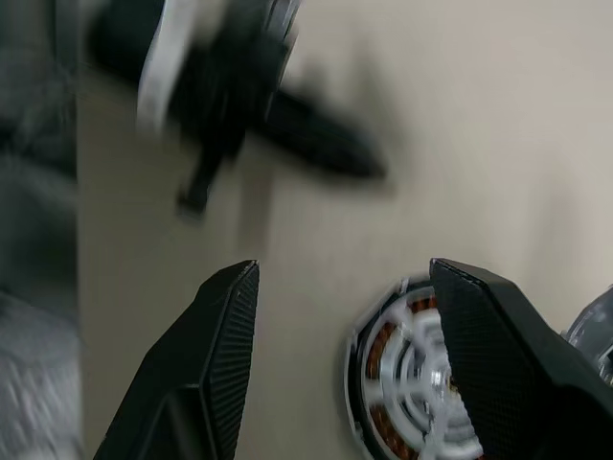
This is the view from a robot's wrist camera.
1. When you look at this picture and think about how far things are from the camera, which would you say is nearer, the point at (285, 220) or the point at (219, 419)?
point at (219, 419)
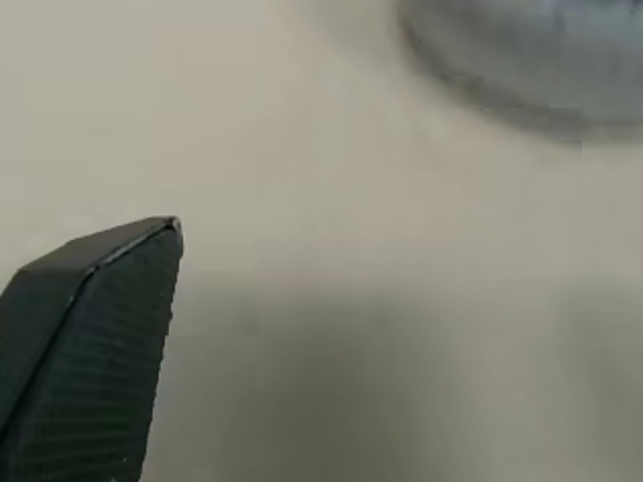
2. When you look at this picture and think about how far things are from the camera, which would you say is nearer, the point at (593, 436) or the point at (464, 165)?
point at (593, 436)
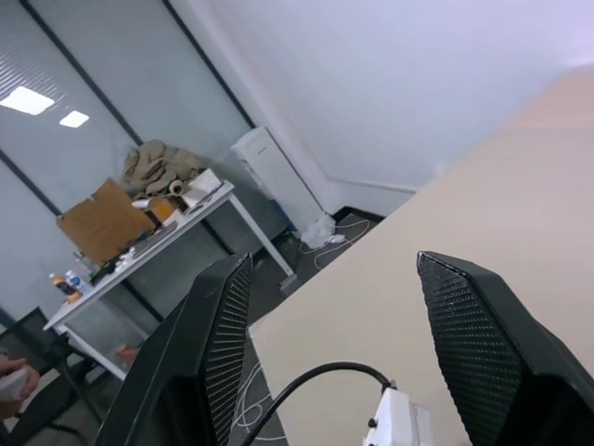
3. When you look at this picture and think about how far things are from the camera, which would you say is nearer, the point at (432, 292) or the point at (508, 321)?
point at (508, 321)
